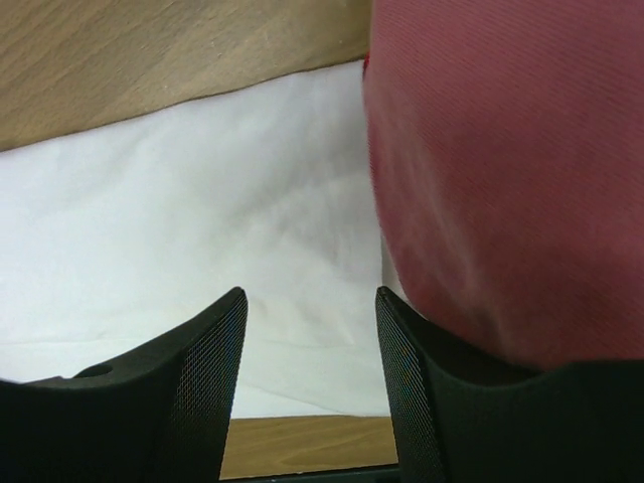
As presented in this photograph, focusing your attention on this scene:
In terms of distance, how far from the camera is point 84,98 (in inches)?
7.64

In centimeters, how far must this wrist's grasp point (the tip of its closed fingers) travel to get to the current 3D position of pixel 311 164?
7.1

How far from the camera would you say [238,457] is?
1.138 feet

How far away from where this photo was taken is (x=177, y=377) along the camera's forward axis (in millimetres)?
81

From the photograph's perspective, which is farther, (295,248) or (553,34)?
(295,248)

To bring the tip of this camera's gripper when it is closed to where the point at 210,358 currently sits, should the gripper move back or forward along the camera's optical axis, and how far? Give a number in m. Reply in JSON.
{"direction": "back", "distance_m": 0.046}

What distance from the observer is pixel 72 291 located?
266mm

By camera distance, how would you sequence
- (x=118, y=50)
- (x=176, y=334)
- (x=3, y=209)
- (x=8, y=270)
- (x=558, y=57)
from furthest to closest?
(x=8, y=270)
(x=3, y=209)
(x=118, y=50)
(x=176, y=334)
(x=558, y=57)

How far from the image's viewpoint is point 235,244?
8.77 inches

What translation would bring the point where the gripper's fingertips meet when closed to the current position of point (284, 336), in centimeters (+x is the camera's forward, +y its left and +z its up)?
(10.3, 2.0, -4.0)

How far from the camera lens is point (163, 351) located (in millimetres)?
88

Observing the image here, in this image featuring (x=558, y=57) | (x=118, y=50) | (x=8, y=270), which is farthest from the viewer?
(x=8, y=270)

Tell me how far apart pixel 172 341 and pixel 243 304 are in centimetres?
4.8

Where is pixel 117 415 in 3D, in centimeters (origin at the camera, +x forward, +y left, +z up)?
(5.9, 3.1, -2.6)

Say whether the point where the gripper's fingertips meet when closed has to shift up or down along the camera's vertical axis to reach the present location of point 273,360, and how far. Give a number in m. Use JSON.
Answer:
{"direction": "down", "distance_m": 0.059}

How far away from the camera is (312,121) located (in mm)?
179

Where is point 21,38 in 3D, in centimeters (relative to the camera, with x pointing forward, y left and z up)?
(18.4, 14.2, 9.6)

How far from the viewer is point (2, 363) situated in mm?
329

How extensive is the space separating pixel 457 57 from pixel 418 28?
0.042 ft

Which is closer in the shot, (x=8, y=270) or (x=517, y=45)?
(x=517, y=45)

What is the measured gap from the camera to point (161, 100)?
18.8 cm

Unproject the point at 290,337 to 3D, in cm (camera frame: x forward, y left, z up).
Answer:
(25.2, 2.2, -6.0)

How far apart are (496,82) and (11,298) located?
34.1cm

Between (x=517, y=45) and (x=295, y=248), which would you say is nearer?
(x=517, y=45)

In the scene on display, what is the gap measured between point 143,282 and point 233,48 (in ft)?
0.509

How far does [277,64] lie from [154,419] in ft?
0.487

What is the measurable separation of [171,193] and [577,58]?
194 millimetres
